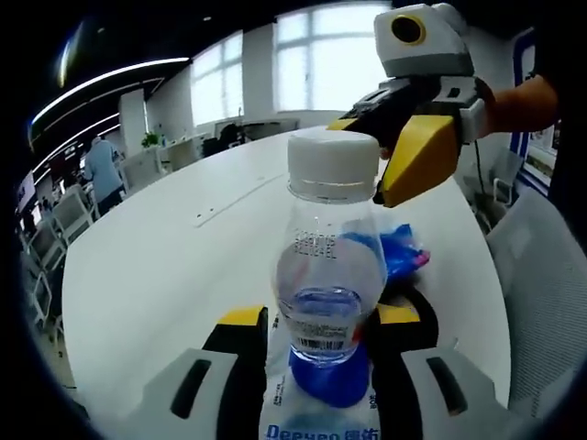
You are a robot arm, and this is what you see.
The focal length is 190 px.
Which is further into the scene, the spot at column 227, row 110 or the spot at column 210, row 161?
The spot at column 227, row 110.
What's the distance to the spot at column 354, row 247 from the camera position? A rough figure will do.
Roughly 7cm from the viewpoint.
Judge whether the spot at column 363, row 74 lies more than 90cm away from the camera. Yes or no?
Yes.
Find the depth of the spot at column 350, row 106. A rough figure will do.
About 212cm from the camera.
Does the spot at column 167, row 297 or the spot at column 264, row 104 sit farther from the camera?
The spot at column 264, row 104, it's more distant.
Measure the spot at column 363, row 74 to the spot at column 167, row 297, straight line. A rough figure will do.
About 268cm, straight-line.
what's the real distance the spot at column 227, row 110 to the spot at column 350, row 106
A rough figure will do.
About 229cm, straight-line.
